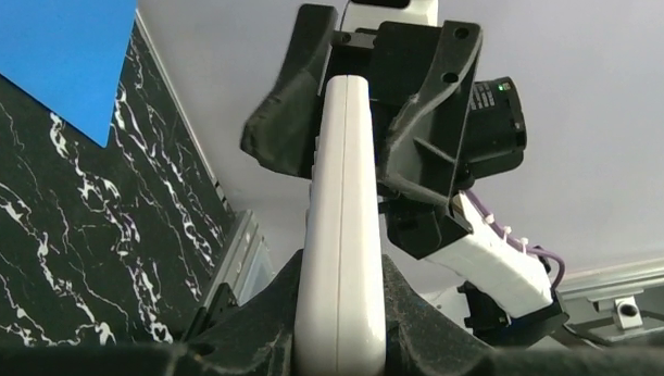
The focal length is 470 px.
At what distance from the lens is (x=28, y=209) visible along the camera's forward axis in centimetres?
39.4

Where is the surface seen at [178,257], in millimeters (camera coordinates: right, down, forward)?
(-194, 88, 601)

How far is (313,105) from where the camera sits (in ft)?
0.874

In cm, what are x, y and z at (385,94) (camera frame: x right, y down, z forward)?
(3.1, -5.3, 26.8)

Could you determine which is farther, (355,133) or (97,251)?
(97,251)

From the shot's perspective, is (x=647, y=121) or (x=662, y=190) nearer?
(x=647, y=121)

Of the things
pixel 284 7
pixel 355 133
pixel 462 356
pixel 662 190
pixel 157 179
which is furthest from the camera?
pixel 662 190

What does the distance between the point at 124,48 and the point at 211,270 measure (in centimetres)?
31.1

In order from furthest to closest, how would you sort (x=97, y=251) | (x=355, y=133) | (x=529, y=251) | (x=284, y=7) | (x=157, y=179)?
(x=284, y=7), (x=157, y=179), (x=529, y=251), (x=97, y=251), (x=355, y=133)

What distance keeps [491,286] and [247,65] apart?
48.1cm

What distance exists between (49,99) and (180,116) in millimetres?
255

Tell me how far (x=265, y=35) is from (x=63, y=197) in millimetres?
383

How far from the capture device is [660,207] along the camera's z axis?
2.590 feet

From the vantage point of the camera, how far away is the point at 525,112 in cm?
72.1

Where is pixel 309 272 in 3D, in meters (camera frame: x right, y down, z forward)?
(-0.004, 0.017, 0.092)

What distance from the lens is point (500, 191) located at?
80.2cm

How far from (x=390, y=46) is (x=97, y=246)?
1.155 ft

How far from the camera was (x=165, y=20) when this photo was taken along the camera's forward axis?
0.703 metres

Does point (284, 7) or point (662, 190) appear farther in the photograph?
point (662, 190)

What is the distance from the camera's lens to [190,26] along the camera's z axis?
2.310 ft

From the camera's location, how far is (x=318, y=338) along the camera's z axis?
0.082 meters

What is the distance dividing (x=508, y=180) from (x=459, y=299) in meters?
0.296

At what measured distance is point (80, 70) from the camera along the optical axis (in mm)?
492
